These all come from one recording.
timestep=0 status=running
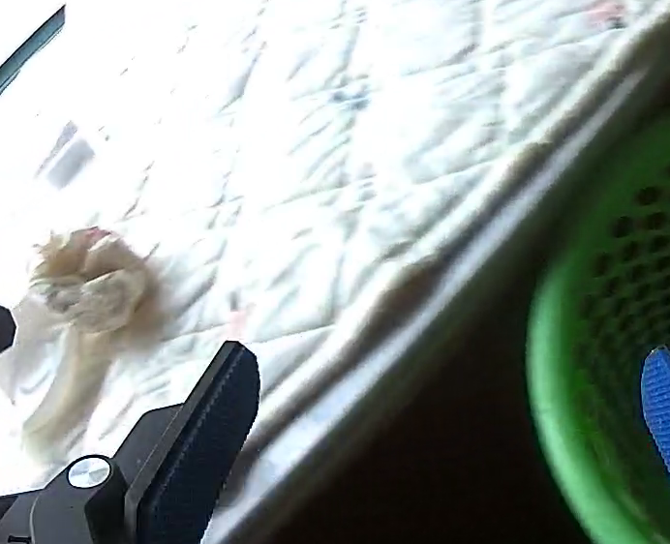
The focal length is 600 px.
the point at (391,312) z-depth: 234mm
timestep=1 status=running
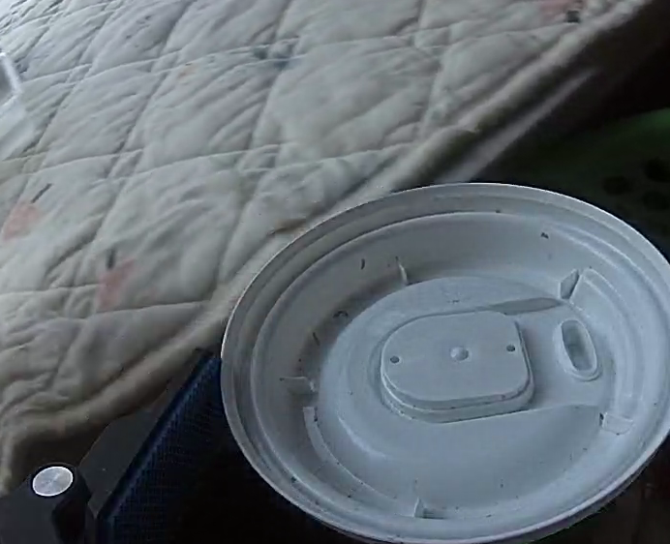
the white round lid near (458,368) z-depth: 116mm
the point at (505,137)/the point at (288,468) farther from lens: The point at (505,137)
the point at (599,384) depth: 107mm
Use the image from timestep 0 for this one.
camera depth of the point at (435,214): 244mm
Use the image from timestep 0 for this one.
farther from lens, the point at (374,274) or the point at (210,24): The point at (210,24)
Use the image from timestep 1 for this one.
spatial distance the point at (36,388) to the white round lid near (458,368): 176mm
